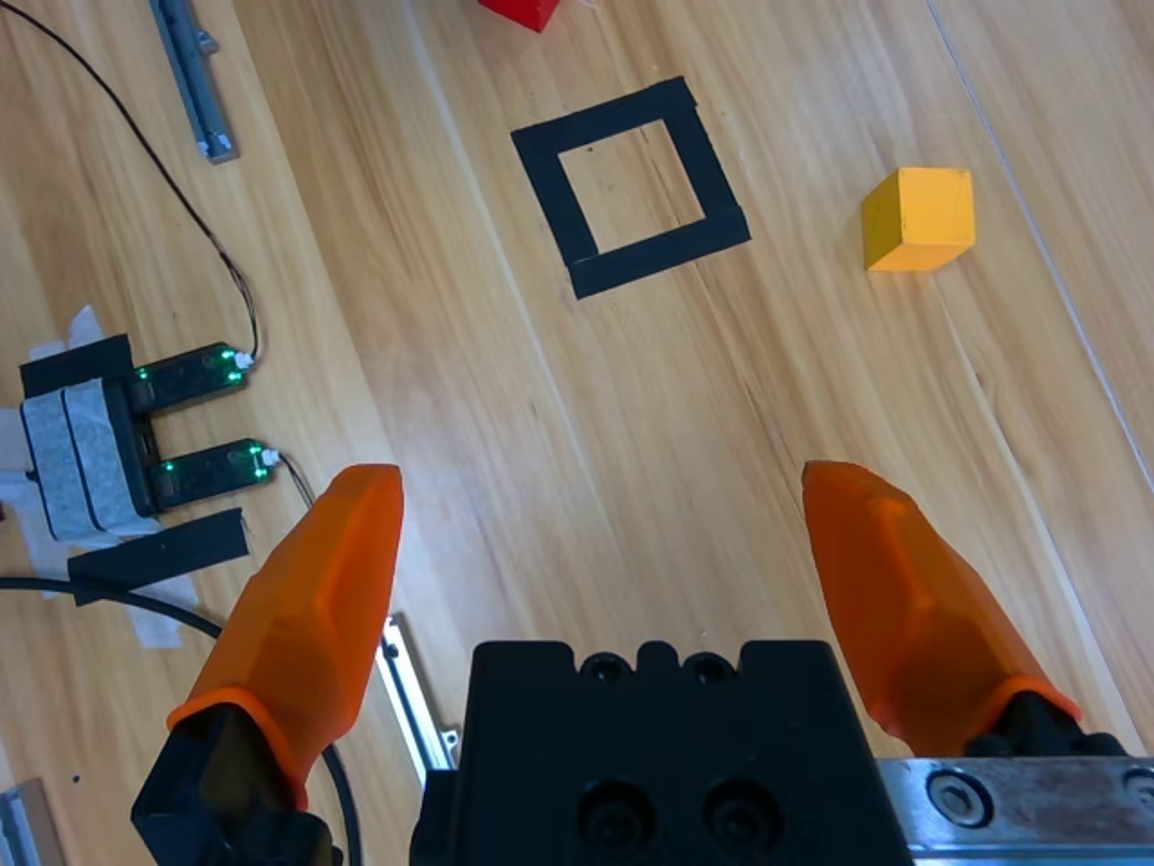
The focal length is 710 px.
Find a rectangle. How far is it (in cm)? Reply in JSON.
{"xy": [659, 253], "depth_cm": 38.4}
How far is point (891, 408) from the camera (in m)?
0.380
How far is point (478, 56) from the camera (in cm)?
39.2
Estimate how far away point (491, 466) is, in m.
0.368
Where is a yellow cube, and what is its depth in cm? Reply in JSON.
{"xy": [918, 221], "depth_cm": 35.0}
